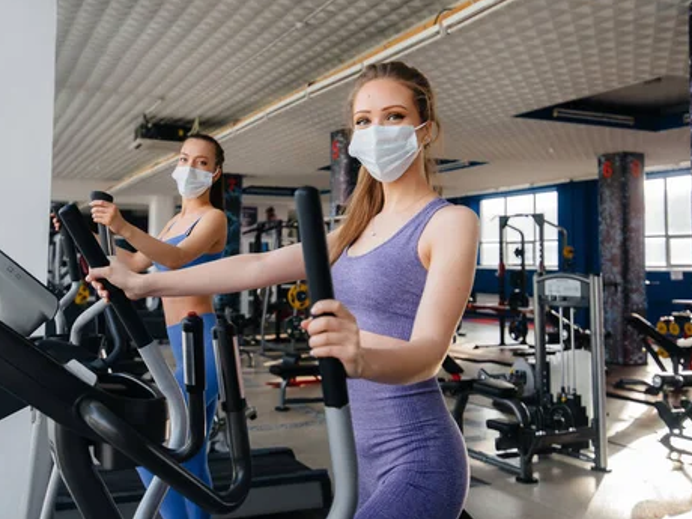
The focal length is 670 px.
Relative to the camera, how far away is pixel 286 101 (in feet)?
19.8

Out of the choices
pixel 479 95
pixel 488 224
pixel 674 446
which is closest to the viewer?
pixel 674 446

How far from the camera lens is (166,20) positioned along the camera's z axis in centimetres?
455

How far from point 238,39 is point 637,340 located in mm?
6334

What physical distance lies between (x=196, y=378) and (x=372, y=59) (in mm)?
3995

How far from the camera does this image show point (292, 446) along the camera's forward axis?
4.53 metres

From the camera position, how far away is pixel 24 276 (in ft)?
3.42

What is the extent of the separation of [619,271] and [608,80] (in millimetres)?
3727

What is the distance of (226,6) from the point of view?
4320 mm

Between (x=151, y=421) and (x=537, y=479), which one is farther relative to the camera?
(x=537, y=479)

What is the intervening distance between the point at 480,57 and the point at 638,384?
4010 mm

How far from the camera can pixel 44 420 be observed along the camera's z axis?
50.5 inches

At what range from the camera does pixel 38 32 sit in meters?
2.07

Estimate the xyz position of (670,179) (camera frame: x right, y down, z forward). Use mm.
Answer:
(5825, -1439, 12347)

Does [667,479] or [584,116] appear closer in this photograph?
[667,479]

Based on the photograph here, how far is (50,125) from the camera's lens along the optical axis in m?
2.08

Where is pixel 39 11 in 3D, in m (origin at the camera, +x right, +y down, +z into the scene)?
(-0.98, -0.79, 2.07)

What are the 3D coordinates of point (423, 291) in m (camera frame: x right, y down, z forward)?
(0.13, 0.05, 1.10)

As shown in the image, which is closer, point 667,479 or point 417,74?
point 417,74

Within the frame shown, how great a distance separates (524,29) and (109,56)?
324 cm

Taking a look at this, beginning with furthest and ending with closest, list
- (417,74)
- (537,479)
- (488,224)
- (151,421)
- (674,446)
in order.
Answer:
(488,224), (674,446), (537,479), (417,74), (151,421)

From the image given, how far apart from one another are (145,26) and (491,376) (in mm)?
3412

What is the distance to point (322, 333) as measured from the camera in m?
0.74
